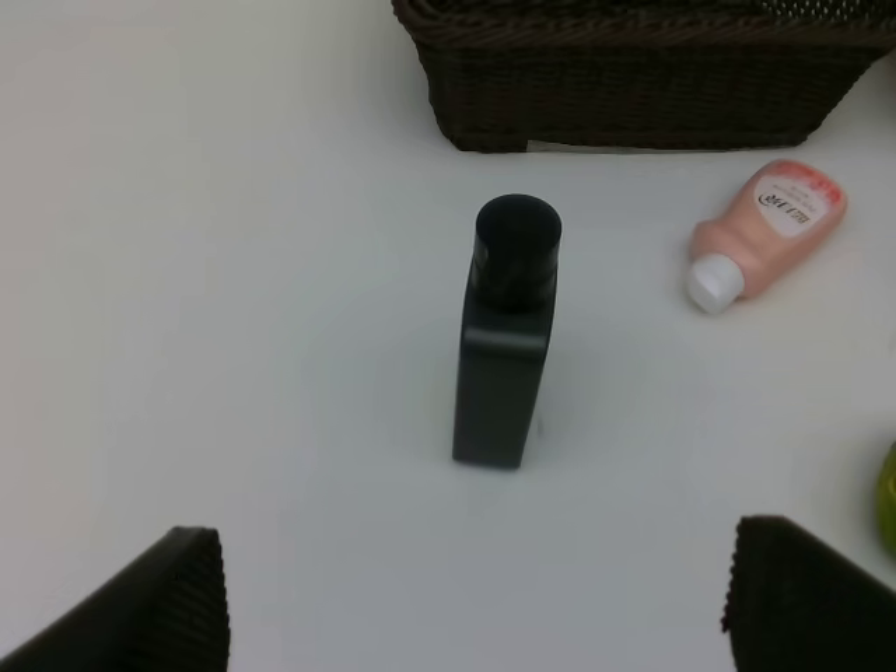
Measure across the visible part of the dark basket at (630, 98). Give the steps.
Real span ≈ 24.9 cm
Edges: (426, 77), (860, 77)
Span in pixels = 860 − 426 = 434 px
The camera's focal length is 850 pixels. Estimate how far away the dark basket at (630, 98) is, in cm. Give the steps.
Distance from the camera = focal length × real span / span in pixels = 850 × 24.9 / 434 = 48.8 cm
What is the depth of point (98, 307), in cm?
44.7
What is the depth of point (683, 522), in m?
0.392
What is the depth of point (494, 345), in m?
0.317
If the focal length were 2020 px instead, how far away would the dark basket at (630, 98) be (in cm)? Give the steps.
Distance from the camera = focal length × real span / span in pixels = 2020 × 24.9 / 434 = 115.9 cm
